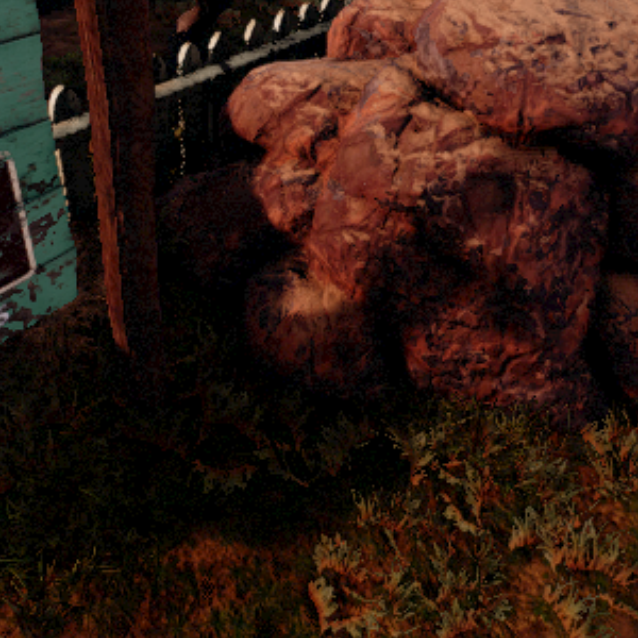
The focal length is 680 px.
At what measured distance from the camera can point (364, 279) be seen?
3.05 metres

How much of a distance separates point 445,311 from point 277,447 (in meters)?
0.95

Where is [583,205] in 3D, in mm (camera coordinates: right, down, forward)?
(1179, -512, 2899)

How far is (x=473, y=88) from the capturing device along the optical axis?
9.06 ft

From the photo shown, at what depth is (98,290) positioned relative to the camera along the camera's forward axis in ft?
11.0

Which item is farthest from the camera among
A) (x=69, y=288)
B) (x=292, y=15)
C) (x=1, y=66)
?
(x=292, y=15)

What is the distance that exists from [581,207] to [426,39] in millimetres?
1027

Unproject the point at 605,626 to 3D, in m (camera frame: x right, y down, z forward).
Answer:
(1.03, 1.06, 2.61)

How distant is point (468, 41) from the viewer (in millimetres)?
2795

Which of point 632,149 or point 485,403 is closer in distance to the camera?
point 632,149

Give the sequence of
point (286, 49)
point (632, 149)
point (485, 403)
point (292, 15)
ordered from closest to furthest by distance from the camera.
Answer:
1. point (632, 149)
2. point (485, 403)
3. point (286, 49)
4. point (292, 15)

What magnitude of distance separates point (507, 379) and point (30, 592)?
2.04m

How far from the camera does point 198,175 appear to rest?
151 inches

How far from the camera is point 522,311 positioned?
2977 millimetres

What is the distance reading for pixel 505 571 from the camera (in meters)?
2.88

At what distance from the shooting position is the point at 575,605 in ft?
8.86

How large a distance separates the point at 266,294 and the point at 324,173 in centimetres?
64

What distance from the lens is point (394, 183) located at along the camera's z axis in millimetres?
2849

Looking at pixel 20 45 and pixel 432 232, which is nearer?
pixel 20 45

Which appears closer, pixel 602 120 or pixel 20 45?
pixel 20 45

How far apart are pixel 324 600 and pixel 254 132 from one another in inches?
83.2

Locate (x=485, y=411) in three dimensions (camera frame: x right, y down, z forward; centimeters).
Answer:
(79, 40, 325)

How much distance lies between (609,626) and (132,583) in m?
1.78
